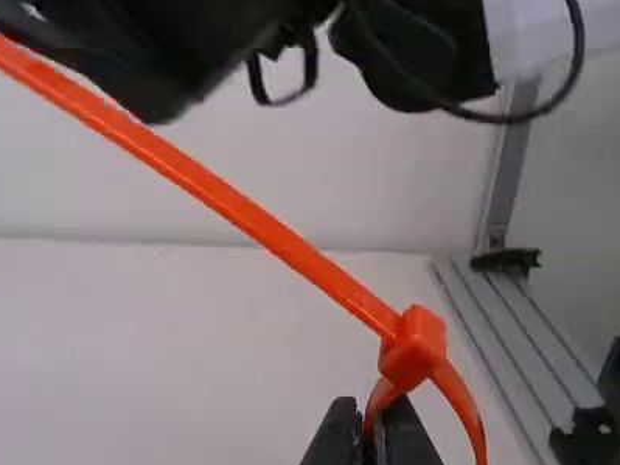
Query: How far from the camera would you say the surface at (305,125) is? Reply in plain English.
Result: 89 centimeters.
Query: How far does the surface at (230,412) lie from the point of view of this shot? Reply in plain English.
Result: It's roughly 63 centimeters from the lens.
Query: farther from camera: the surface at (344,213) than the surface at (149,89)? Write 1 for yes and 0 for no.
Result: 1
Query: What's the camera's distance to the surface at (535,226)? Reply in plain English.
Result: Somewhere near 99 centimeters.
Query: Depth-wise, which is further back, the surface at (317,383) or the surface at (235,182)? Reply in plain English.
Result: Looks like the surface at (235,182).
